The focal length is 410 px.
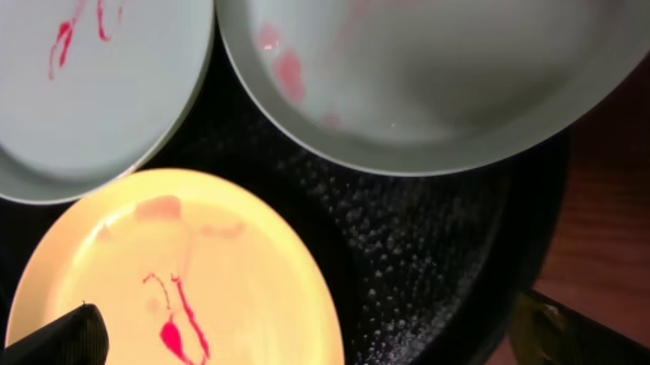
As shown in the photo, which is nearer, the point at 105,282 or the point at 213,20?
the point at 213,20

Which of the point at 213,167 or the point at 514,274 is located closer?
the point at 514,274

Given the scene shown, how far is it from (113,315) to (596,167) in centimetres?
25.0

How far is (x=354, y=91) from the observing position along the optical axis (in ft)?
0.643

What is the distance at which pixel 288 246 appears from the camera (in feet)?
0.630

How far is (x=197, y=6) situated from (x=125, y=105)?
6.3 centimetres

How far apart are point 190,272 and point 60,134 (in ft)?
0.349

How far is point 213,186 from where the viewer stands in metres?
0.201

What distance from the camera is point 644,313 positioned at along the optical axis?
18.4 centimetres

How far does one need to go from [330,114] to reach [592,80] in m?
0.104

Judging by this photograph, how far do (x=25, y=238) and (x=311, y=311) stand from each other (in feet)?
0.614

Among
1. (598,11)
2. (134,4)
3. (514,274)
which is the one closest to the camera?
(598,11)

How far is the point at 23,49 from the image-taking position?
0.223 metres

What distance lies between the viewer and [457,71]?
18.0 centimetres

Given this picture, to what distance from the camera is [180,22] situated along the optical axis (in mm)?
201

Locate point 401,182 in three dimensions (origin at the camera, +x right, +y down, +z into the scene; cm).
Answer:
(3.6, 0.0, 20.0)

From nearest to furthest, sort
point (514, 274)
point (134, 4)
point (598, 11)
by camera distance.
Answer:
1. point (598, 11)
2. point (514, 274)
3. point (134, 4)

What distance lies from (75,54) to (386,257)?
199mm

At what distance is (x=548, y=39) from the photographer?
16.4 cm

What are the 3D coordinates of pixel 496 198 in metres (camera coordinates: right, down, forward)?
(0.077, 0.007, 0.191)

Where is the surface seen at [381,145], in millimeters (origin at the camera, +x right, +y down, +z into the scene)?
(26, -17, 192)

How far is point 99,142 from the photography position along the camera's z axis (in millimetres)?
211

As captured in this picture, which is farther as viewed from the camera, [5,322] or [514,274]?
[5,322]
